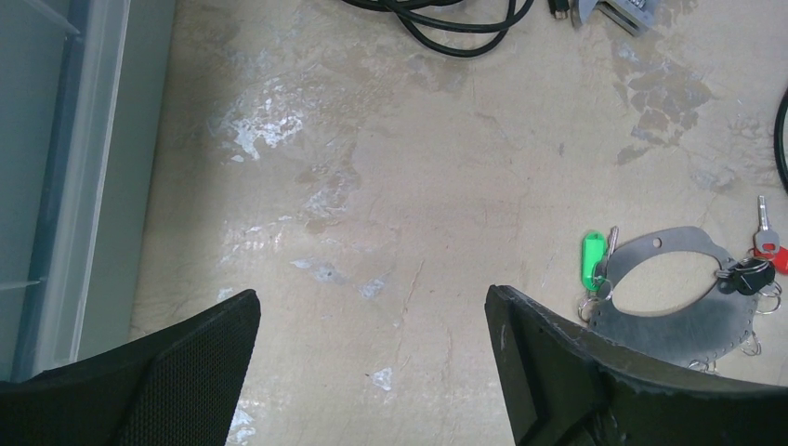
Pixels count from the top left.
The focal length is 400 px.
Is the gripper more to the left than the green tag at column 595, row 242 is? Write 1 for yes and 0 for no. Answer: 1
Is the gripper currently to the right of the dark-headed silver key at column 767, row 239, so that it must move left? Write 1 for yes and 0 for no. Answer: 0
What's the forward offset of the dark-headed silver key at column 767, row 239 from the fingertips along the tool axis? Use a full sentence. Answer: Looking down the gripper's axis, the fingertips are behind the dark-headed silver key at column 767, row 239 by 150 mm.
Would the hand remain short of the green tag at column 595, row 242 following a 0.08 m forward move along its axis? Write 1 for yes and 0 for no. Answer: 1
